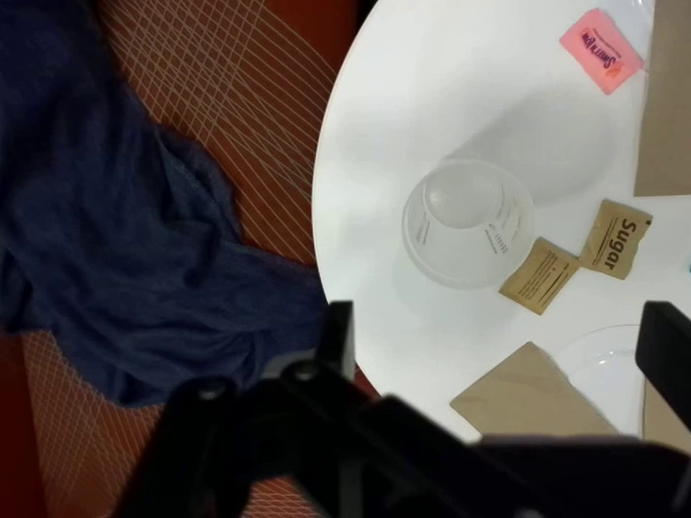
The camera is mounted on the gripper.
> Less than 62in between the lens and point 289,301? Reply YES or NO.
YES
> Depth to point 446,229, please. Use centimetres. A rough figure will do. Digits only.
47
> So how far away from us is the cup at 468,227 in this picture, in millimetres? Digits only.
468
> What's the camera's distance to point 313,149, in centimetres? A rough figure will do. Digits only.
74
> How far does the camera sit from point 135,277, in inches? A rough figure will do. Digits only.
31
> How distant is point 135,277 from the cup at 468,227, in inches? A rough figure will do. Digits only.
20
